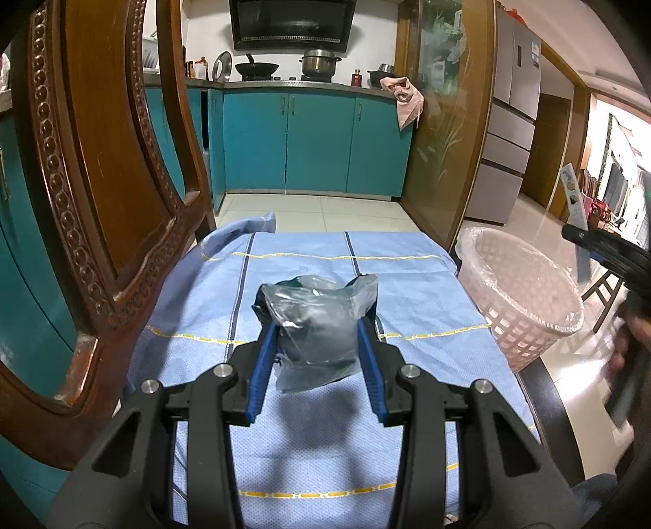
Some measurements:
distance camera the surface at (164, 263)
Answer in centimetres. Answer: around 23.2 cm
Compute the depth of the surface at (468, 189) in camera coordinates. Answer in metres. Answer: around 0.972 m
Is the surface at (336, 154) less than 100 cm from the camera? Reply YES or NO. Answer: NO
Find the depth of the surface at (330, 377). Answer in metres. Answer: around 0.126 m
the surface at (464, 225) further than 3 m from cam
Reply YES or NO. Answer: NO
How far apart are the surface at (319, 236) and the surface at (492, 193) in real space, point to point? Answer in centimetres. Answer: around 183.4 cm
